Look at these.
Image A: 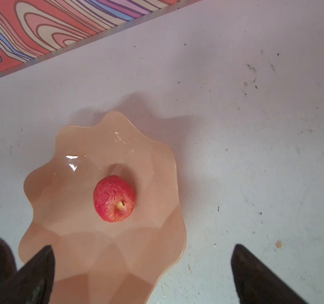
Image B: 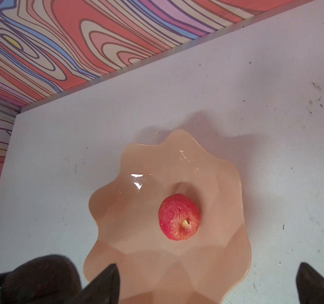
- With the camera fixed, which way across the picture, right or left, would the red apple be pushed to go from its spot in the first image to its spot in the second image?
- right
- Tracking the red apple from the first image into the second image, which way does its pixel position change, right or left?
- right
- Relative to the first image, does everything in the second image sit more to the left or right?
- right
